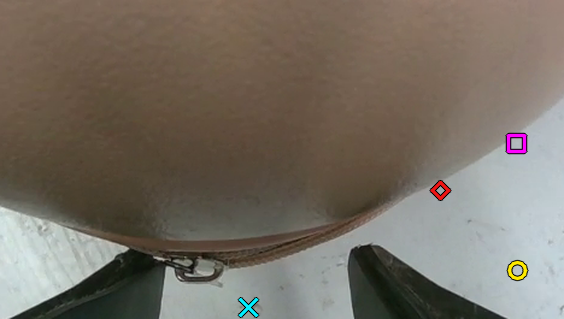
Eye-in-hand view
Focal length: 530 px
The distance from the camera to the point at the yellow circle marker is 10 inches.
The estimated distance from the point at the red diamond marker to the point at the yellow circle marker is 2 inches.
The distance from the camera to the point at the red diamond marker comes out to 10 inches.
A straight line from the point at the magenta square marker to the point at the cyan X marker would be 6 inches long.
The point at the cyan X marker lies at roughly 10 inches from the camera.
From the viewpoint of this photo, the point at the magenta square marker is 11 inches away.
